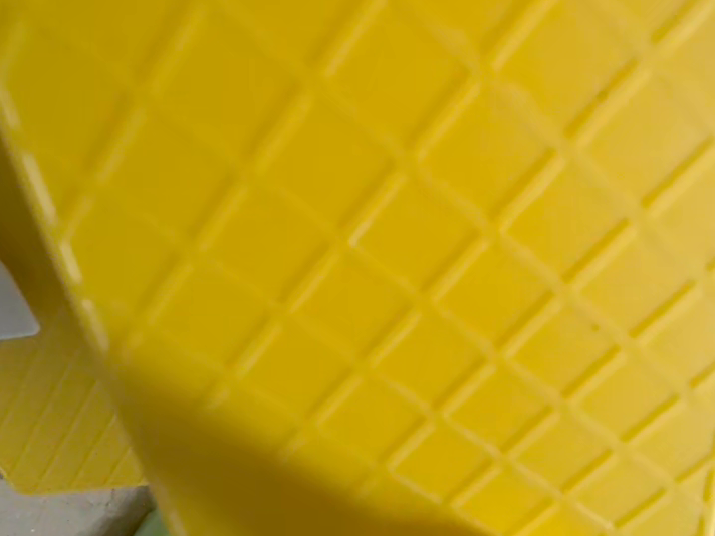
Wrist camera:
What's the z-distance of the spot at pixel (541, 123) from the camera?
roughly 0.059m

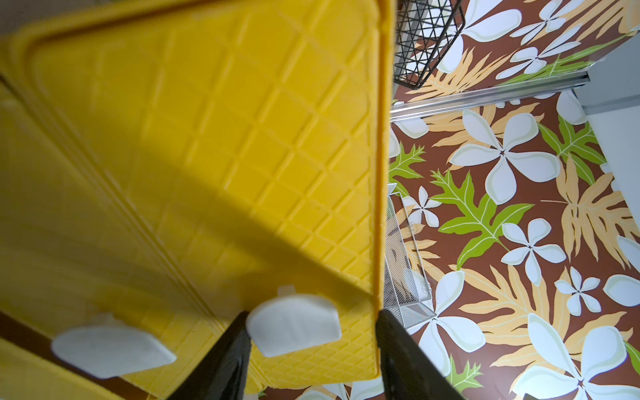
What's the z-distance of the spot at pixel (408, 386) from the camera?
roughly 0.067m

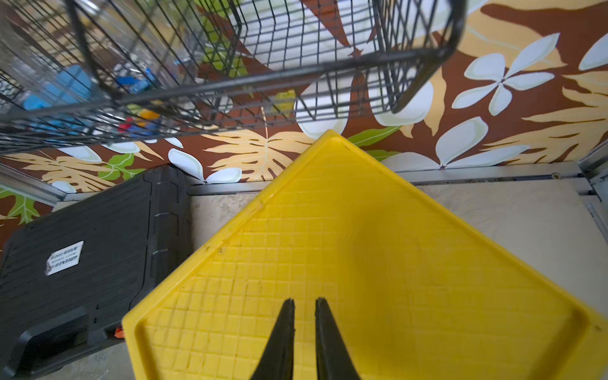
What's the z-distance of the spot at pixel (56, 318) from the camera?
roughly 0.326m

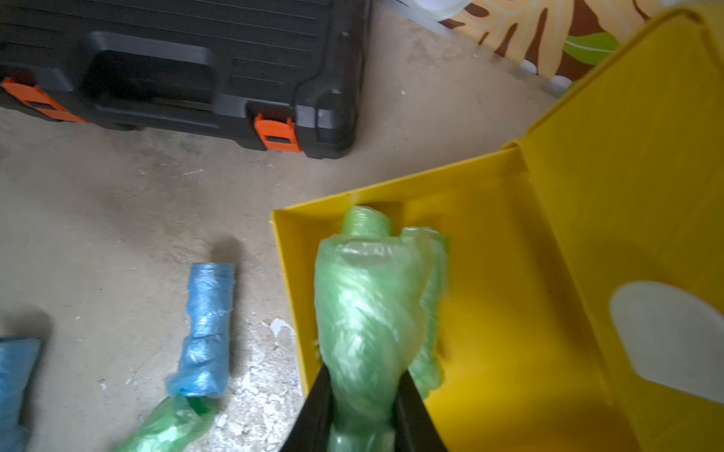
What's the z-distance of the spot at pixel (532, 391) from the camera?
roughly 0.187m

